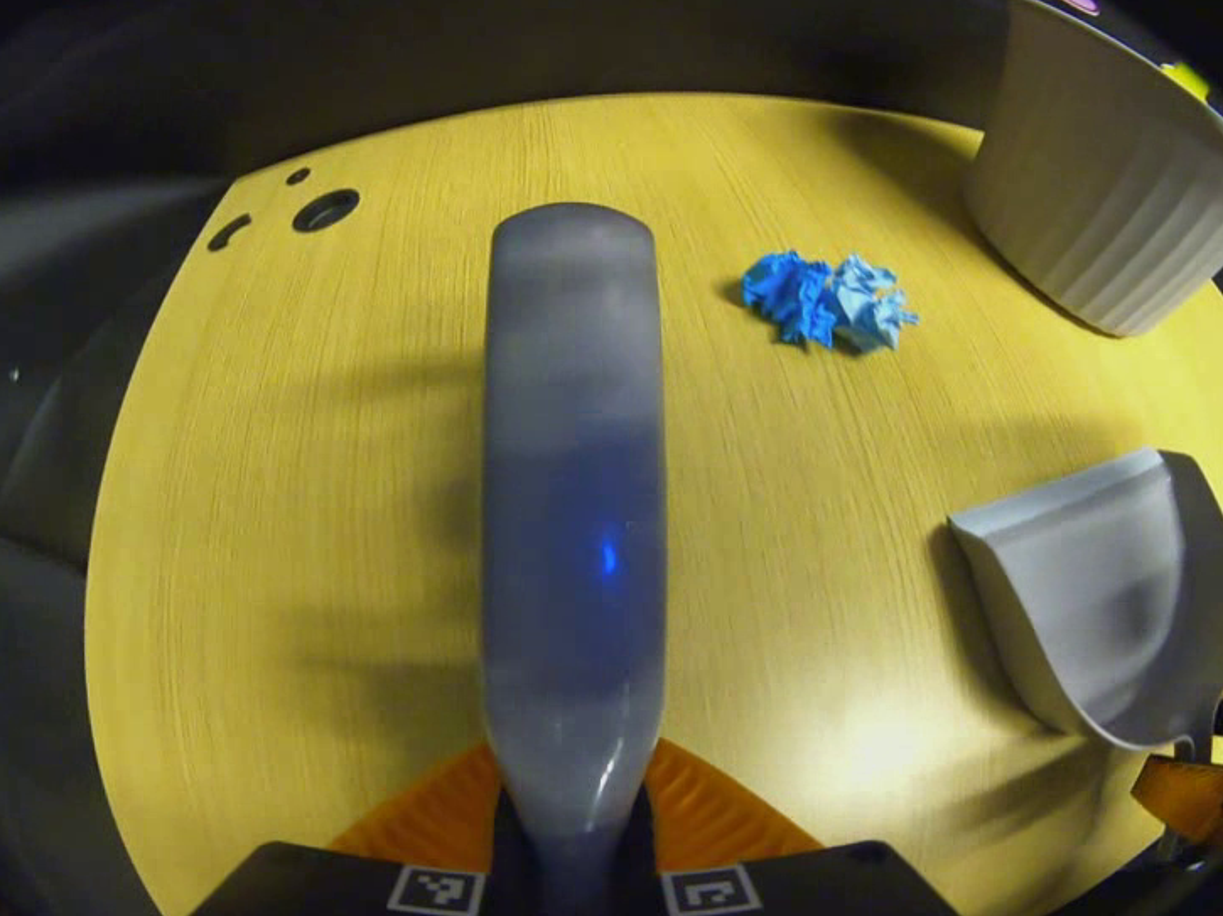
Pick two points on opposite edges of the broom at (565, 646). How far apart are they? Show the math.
Physical span: about 3.9 cm
Edges: (483, 646), (663, 646)
Span in the image = 663 - 483 = 180 px
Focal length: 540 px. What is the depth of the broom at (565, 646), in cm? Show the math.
Distance = focal length * physical span / span in the image = 540 * 3.9 / 180 = 11.7 cm
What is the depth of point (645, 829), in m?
0.092
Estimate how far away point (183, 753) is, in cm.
19.3
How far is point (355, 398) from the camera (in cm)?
26.1
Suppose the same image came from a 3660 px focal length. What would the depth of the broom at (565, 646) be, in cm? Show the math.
Distance = focal length * physical span / span in the image = 3660 * 3.9 / 180 = 79.3 cm
